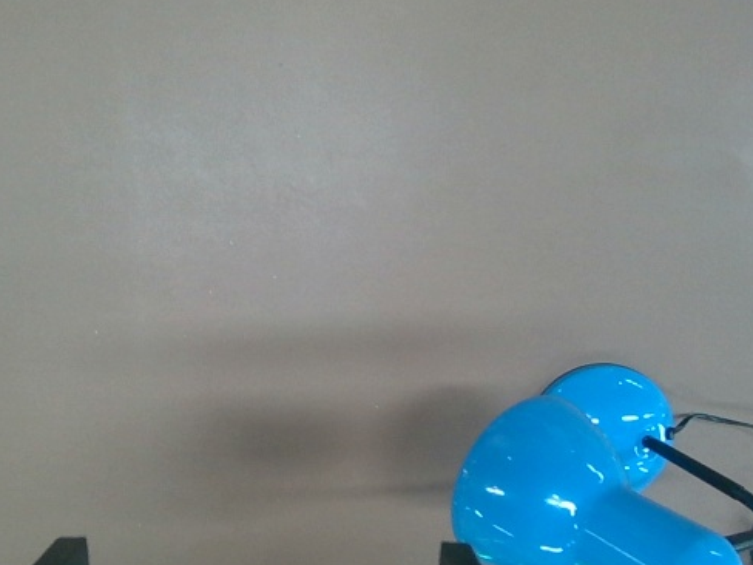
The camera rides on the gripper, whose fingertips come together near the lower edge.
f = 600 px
How far forward must the end effector still travel before its fingertips draw even with the blue lamp at column 547, row 500? Round it.
Answer:
16 centimeters
need to line the fingers up with the blue lamp at column 547, row 500, which way, left or right?
Answer:
right
